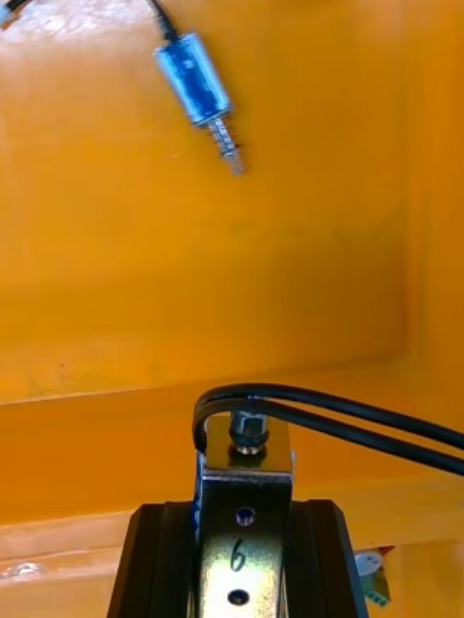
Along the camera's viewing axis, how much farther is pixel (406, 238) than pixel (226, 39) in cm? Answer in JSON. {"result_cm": 3.6}
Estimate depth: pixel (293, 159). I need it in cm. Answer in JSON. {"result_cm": 21.9}
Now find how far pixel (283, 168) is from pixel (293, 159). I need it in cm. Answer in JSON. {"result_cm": 0.5}
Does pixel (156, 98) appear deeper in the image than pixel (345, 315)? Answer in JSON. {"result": false}
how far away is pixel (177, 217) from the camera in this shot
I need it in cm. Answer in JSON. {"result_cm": 22.7}
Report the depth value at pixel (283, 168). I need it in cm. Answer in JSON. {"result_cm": 22.0}
